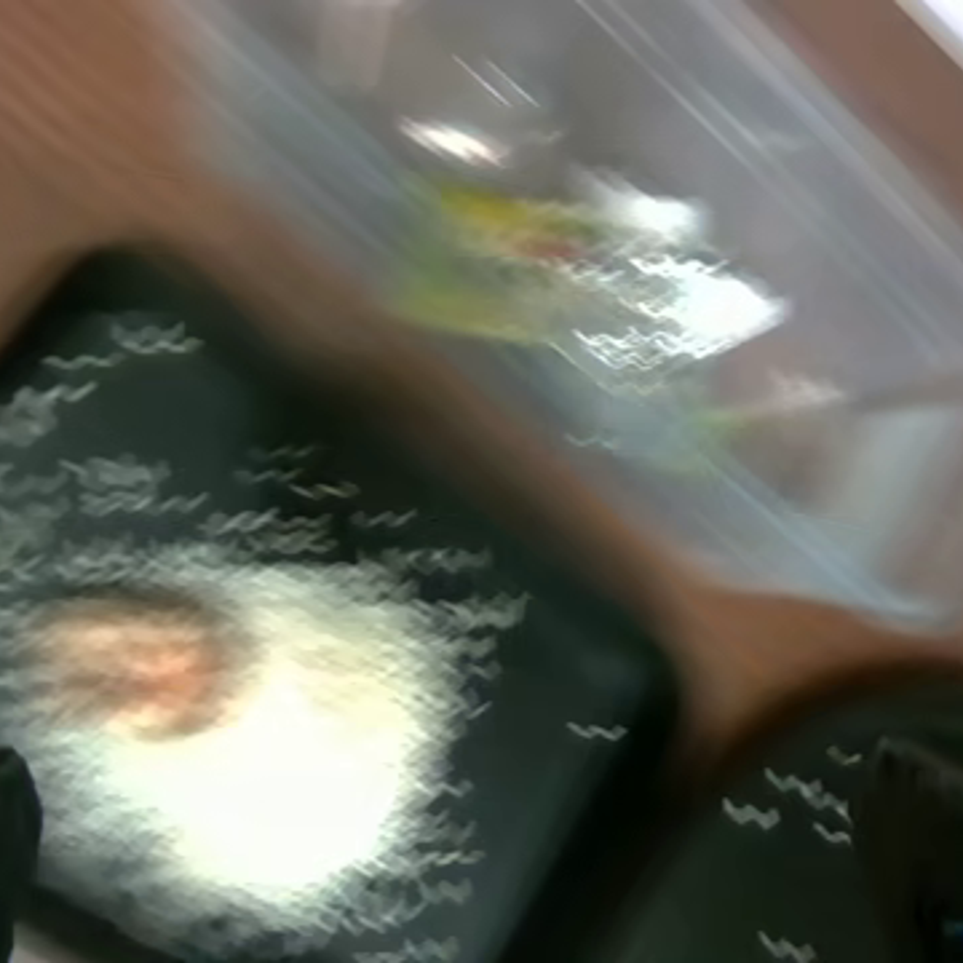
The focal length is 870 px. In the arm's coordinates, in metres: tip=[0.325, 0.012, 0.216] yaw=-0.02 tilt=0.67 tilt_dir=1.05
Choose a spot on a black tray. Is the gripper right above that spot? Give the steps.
Black tray: at (140, 383)
Where the gripper would land: (214, 651)
Error right in the image: about -0.029 m
Error up in the image: about 0.092 m
Image right, in the arm's axes = (cos(yaw), sin(yaw)) = (cos(-0.02), sin(-0.02)) = (1.000, -0.020)
Image up, in the arm's axes = (-sin(yaw), cos(yaw)) = (0.020, 1.000)
Move = error right * image right + error up * image up = -0.029 * (1.000, -0.020) + 0.092 * (0.020, 1.000) = (-0.027, 0.093) m
Goal = tip + move = (0.325, 0.012) + (-0.027, 0.093) = (0.298, 0.105) m
Length of the move = sqrt((-0.027)^2 + 0.093^2) = 0.097 m
Lined up (within 0.02 m)? 0.097 >= 0.02, so no
